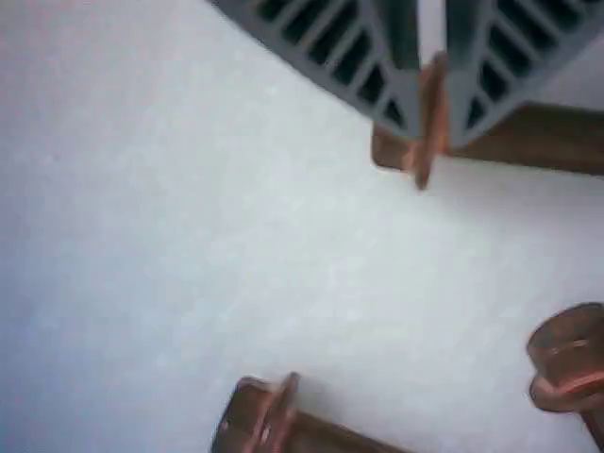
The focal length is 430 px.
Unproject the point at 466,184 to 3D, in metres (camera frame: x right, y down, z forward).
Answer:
(0.068, -0.014, 0.168)

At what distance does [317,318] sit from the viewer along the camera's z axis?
0.15m

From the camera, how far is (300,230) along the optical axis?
0.516 ft

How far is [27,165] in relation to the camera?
0.15 meters

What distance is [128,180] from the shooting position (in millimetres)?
152

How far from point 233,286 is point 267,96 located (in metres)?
0.07

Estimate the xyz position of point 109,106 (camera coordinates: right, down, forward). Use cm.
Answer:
(-6.5, -4.1, 15.4)

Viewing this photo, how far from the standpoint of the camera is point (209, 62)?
16.0 centimetres

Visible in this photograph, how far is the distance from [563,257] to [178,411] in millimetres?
155

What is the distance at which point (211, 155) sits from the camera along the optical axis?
15.6 centimetres

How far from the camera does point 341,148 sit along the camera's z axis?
0.535 feet

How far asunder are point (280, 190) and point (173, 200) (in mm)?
39

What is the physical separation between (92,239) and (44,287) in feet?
0.07

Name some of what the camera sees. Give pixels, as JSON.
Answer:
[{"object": "long bolt", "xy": [427, 124]}, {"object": "round-headed bolt", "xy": [566, 359]}, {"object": "flanged bolt", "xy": [269, 419]}]

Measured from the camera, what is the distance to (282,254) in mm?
155
